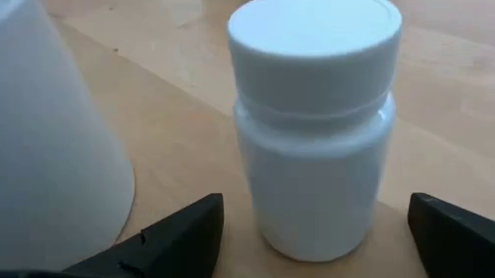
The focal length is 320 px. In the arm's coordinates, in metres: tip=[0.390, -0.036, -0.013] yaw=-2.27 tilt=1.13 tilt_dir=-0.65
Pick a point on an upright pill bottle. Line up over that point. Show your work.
Upright pill bottle: pixel (313, 120)
Where the gripper would land: (314, 205)
Offset right in the picture ≈ 0.000 m
Offset up in the picture ≈ -0.017 m, ignoring height (the point only appears above the landing spot because of the viewpoint)
Picture right, in the arm's axes = (cos(yaw), sin(yaw)) = (cos(-2.27), sin(-2.27)) = (-0.644, -0.765)
Picture up, in the arm's axes = (-sin(yaw), cos(yaw)) = (0.765, -0.644)
Move = offset right * picture right + offset up * picture up = 0.000 * (-0.644, -0.765) + (-0.017) * (0.765, -0.644) = (-0.013, 0.011) m
New position = tip + move = (0.390, -0.036) + (-0.013, 0.011) = (0.377, -0.025) m
Length of the move = sqrt((-0.013)^2 + 0.011^2) = 0.017 m
Lined up to begin with (within 0.02 m)? 0.017 < 0.02, so yes
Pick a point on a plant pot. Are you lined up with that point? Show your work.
Plant pot: pixel (36, 140)
Where the gripper would land: (314, 205)
Offset right in the picture ≈ -0.070 m
Offset up in the picture ≈ -0.004 m
Picture right, in the arm's axes = (cos(yaw), sin(yaw)) = (cos(-2.27), sin(-2.27)) = (-0.644, -0.765)
Picture up, in the arm's axes = (-sin(yaw), cos(yaw)) = (0.765, -0.644)
Move = offset right * picture right + offset up * picture up = -0.070 * (-0.644, -0.765) + (-0.004) * (0.765, -0.644) = (0.042, 0.056) m
New position = tip + move = (0.390, -0.036) + (0.042, 0.056) = (0.432, 0.020) m
Length of the move = sqrt(0.042^2 + 0.056^2) = 0.070 m
Lined up (within 0.02 m)? 0.070 >= 0.02, so no
